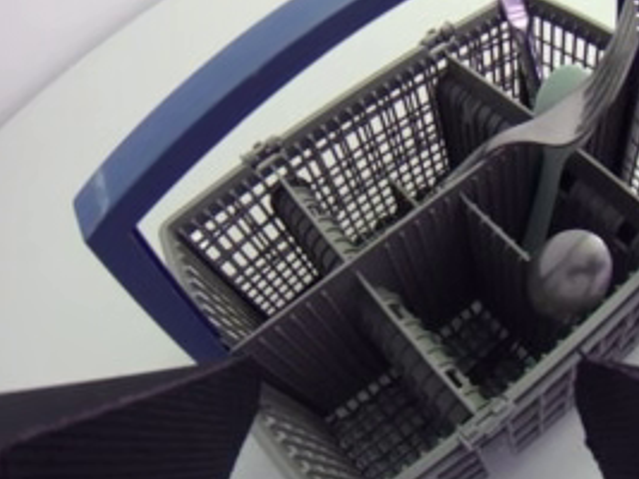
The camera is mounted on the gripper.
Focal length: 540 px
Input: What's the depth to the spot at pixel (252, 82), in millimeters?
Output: about 116mm
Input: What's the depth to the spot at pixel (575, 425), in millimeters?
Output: about 242mm
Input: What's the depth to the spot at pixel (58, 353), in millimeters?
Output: about 378mm
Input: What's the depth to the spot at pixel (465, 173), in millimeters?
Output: about 198mm
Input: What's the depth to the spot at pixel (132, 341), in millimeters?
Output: about 361mm
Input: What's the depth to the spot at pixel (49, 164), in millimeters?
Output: about 507mm
